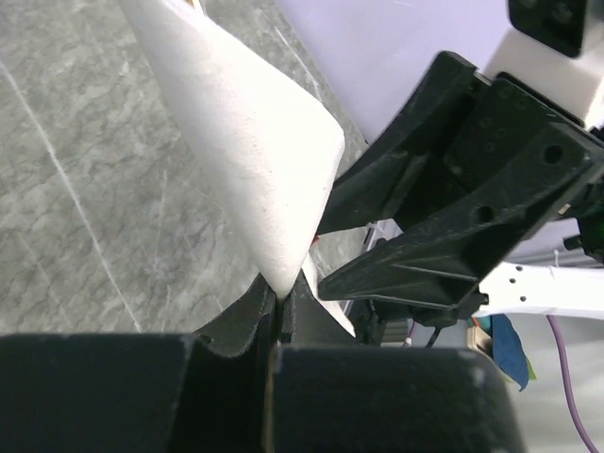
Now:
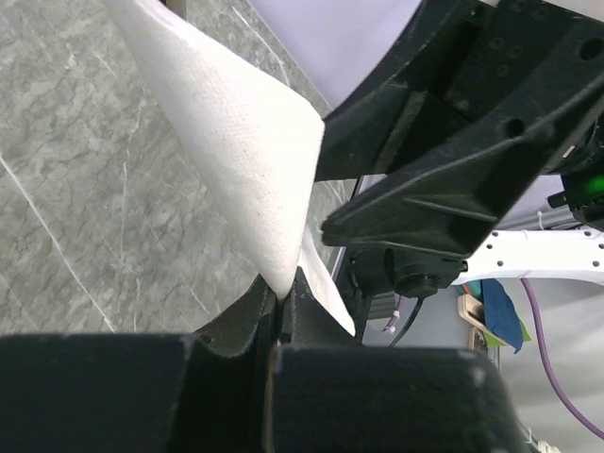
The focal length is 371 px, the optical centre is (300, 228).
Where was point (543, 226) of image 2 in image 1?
[560, 265]
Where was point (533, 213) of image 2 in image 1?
[550, 252]
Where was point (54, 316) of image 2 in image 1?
[88, 316]
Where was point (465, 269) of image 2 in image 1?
[486, 302]
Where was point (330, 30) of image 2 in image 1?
[365, 56]
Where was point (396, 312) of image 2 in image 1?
[408, 339]
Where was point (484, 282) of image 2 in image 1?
[494, 317]
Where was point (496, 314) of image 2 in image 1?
[504, 350]
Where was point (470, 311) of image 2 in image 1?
[478, 344]
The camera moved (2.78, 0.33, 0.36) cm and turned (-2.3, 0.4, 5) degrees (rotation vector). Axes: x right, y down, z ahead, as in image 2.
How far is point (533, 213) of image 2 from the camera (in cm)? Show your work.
Match in image 1: (550, 252)
Lens distortion: small
Without the rotation = (550, 252) rotated by (2.3, -0.4, -5) degrees = (547, 215)
Shift in x = 547 − 533 = 14 px
Pixels from centre = 547 − 300 = 247 px
Depth = (focal length × move right − pixels from centre × move ahead) ÷ shift = (371 × 2.78 − 247 × 0.36) ÷ 14 = (1031.38 − 88.92) ÷ 14 = 942.46 ÷ 14 = 67.3 cm
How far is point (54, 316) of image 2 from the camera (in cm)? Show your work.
Match in image 1: (88, 316)
Lens distortion: small
Without the rotation = (88, 316) rotated by (2.3, -0.4, -5) degrees = (94, 319)
Shift in x = 94 − 54 = 40 px
Pixels from centre = 94 − 300 = -206 px
Depth = (focal length × move right − pixels from centre × move ahead) ÷ shift = (371 × 2.78 − (-206) × 0.36) ÷ 40 = (1031.38 − (-74.16)) ÷ 40 = 1105.54 ÷ 40 = 27.6 cm
